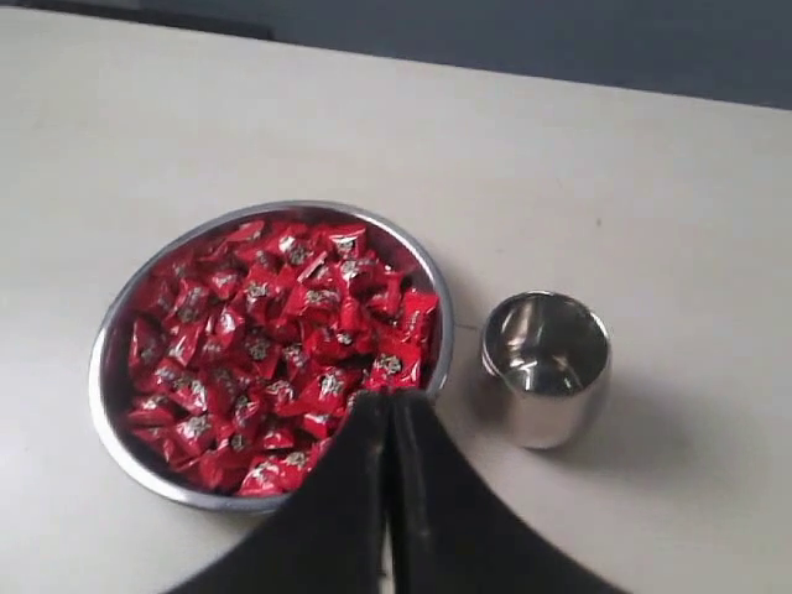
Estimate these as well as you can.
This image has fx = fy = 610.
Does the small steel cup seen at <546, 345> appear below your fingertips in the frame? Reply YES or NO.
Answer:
NO
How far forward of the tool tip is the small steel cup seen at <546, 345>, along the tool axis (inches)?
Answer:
9.1 inches
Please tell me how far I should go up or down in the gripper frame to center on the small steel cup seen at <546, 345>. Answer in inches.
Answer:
Down by 4.0 inches
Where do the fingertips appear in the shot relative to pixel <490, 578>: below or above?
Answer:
Above
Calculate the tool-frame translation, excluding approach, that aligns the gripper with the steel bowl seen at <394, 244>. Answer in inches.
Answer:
Right by 0.2 inches and down by 2.5 inches
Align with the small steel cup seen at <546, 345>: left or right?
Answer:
Right
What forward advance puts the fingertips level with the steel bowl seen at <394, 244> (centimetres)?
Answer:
31.8 centimetres
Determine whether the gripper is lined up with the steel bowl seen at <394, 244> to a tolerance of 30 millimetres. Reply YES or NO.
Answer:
NO
